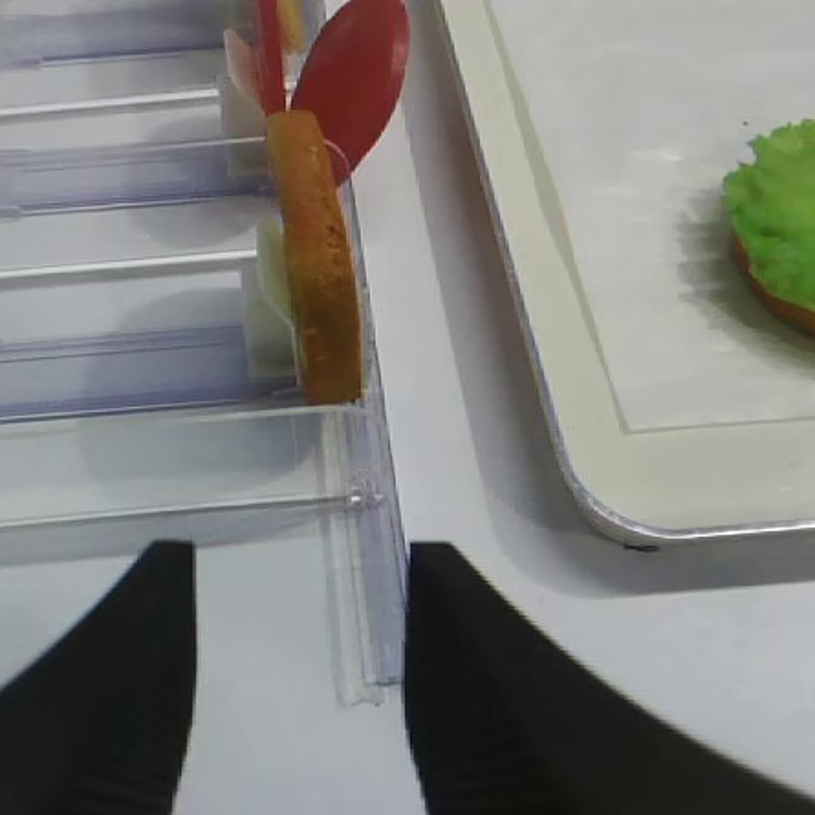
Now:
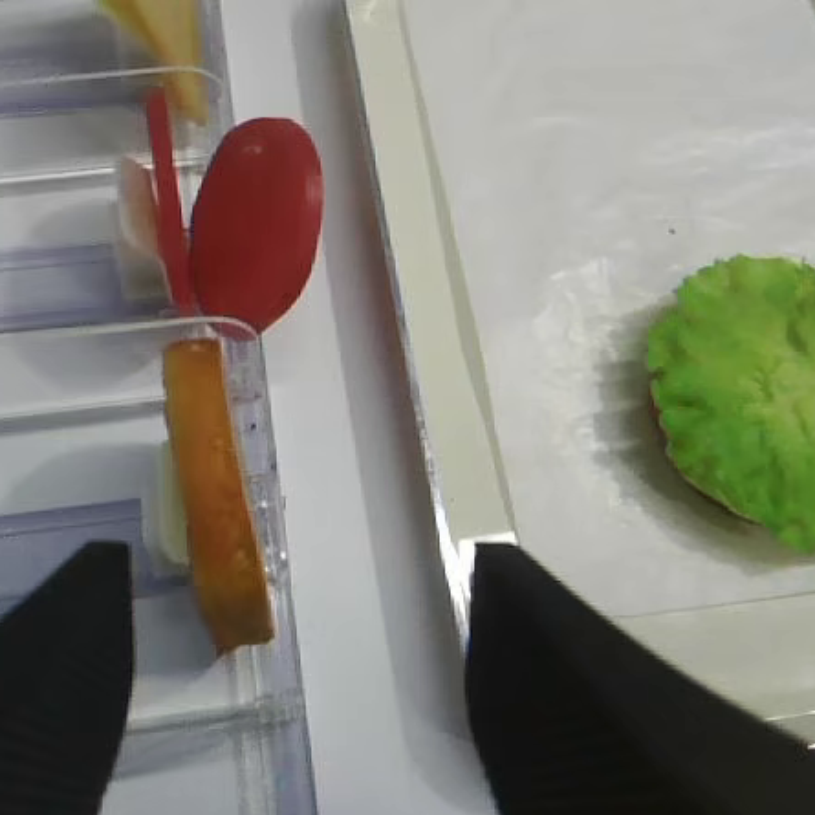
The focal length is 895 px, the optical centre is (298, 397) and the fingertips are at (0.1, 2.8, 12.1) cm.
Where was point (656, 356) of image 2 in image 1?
[734, 198]
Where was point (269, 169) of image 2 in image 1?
[363, 30]
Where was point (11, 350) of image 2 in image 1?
[129, 217]
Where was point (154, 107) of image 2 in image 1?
out of view
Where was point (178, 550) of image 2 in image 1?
[281, 306]
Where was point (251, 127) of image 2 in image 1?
[348, 9]
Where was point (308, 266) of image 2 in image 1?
[393, 102]
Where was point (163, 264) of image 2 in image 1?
[265, 113]
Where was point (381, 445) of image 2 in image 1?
[468, 290]
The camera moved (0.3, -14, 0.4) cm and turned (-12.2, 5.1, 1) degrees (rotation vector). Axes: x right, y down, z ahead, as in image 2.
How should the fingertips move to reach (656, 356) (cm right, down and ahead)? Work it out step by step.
Match in image 1: (734, 198)
Lens distortion: small
With the camera's turn undone = (734, 198) rotated by (12.2, -5.1, -1) degrees = (661, -10)
Parallax in y = -10 - 356 = -366 px
Pixels from centre = -10 - 397 = -407 px
Depth = (focal length · move down - pixels from centre · move ahead) / parallax = (895 · (-14) - (-407) · 0.4) / (-366) = (-12530 - (-162.8)) / (-366) = -12367.2 / (-366) = 33.8 cm
Right of the camera ≈ 13.4 cm
Down from the camera ≈ -1.6 cm
Offset = (right, down, depth) - fingertips = (13.4, -1.6, 33.8) - (0.1, 2.8, 12.1) = (13.3, -4.4, 21.7) cm
Between the fingers? no
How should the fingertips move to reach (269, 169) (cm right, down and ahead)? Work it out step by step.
Match in image 1: (363, 30)
Lens distortion: small
With the camera's turn undone = (363, 30) rotated by (12.2, -5.1, -1) degrees = (277, -217)
Parallax in y = -217 - 169 = -386 px
Pixels from centre = -217 - 397 = -614 px
Depth = (focal length · move down - pixels from centre · move ahead) / parallax = (895 · (-14) - (-614) · 0.4) / (-386) = (-12530 - (-245.6)) / (-386) = -12284.4 / (-386) = 31.8 cm
Right of the camera = (x - centre x) · depth / focal length = (269 - 298) · 31.8 / 895 = -1.0 cm
Down from the camera = (y - centre y) · depth / focal length = (169 - 397) · 31.8 / 895 = -8.1 cm
Offset = (right, down, depth) - fingertips = (-1.0, -8.1, 31.8) - (0.1, 2.8, 12.1) = (-1.1, -10.9, 19.7) cm
Between the fingers? no
